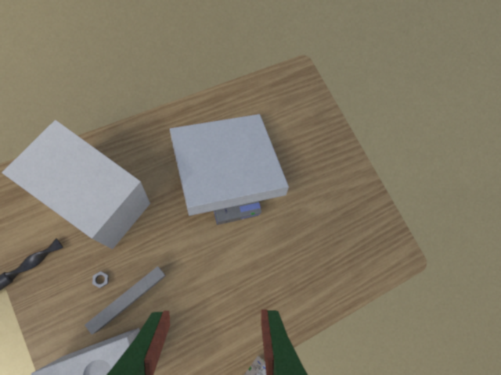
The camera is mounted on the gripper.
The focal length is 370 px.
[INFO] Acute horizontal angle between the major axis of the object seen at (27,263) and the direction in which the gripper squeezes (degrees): 38 deg
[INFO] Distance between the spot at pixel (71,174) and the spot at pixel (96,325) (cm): 13 centimetres
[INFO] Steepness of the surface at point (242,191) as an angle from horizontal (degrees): 17 deg
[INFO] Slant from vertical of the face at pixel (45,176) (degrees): 90 deg
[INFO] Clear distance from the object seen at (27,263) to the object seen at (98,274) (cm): 4 centimetres
